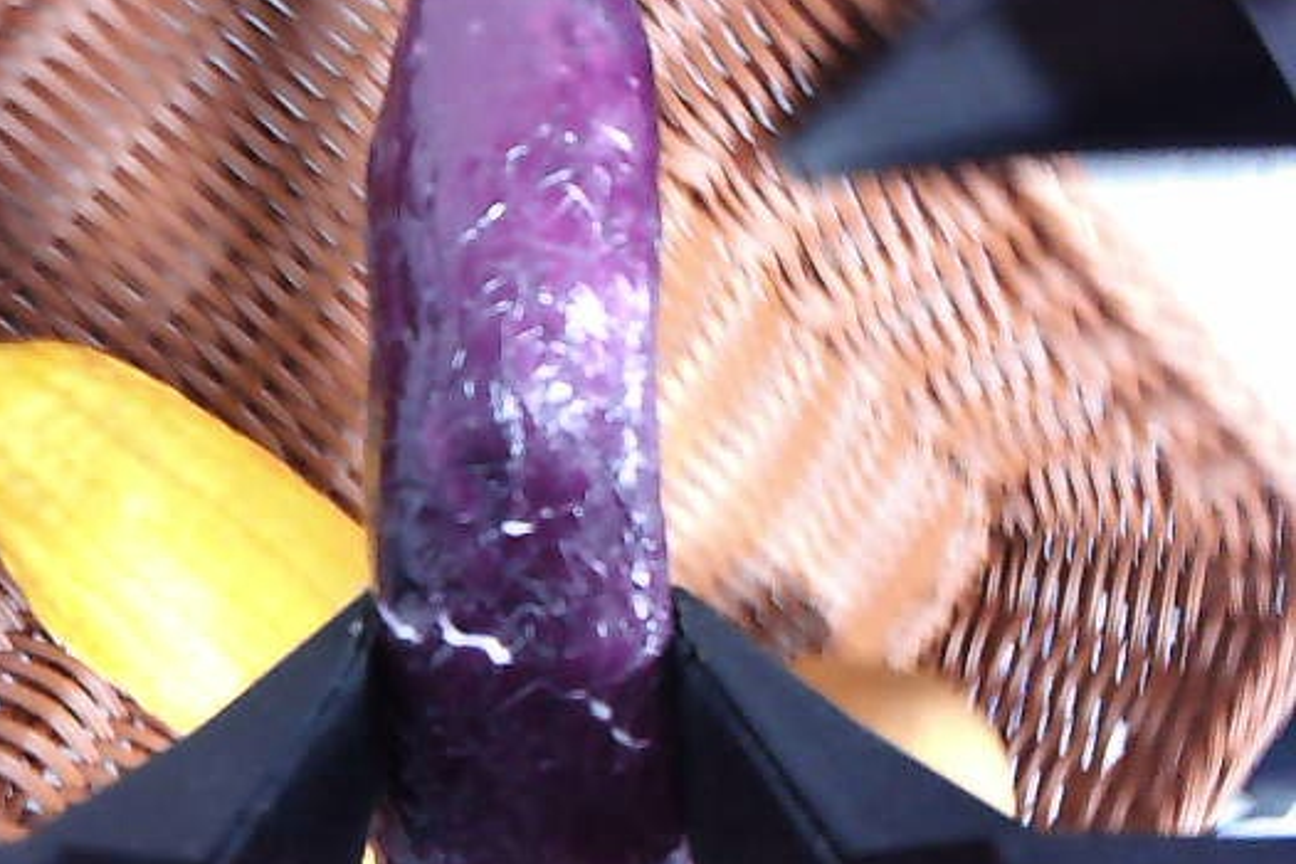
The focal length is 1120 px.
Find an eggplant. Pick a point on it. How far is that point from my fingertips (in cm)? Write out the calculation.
Where the fingertips would meet: pixel (524, 627), depth ≈ 13.3 cm
Eggplant: pixel (522, 376), depth ≈ 10.9 cm
Ahead = object depth − fingertip depth = 10.9 − 13.3 = -2.4 cm
Right of the fingertips ≈ 0.0 cm
Down from the fingertips ≈ -2.9 cm
Distance = √(ahead² + right² + down²) = √((-2.4)² + 0.0² + (-2.9)²) = 3.8 cm
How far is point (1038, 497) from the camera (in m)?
0.27
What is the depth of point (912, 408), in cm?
26.7
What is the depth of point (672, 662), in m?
0.12
